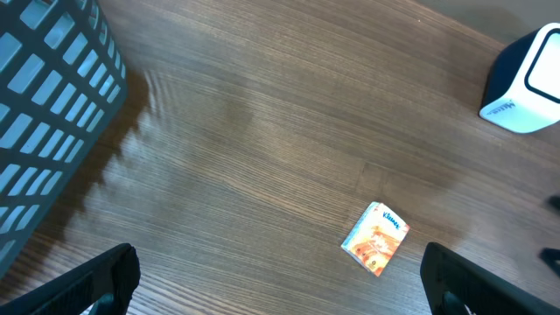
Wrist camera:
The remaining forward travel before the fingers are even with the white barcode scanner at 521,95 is 30.0 cm.
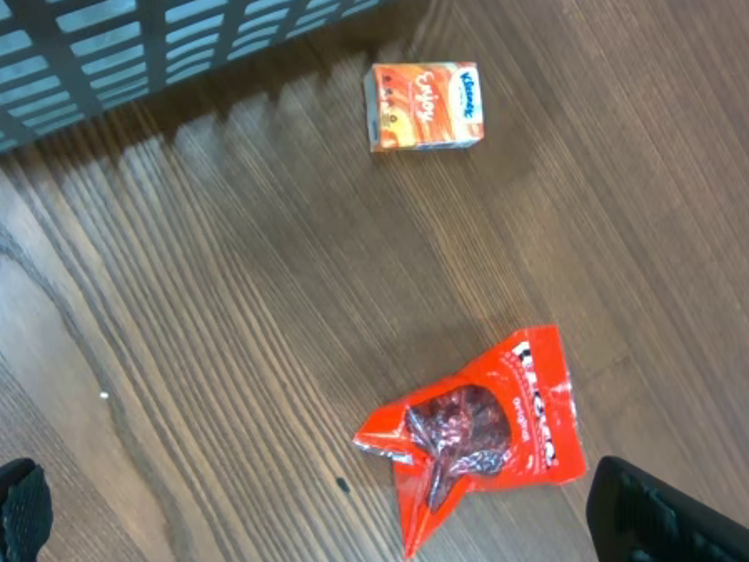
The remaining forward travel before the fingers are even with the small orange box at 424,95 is 29.7 cm.
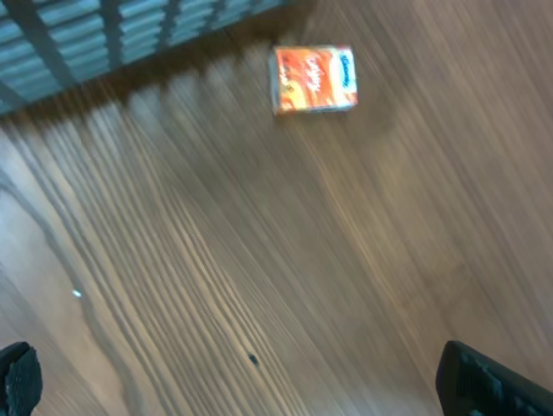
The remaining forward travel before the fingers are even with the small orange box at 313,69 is 29.7 cm.
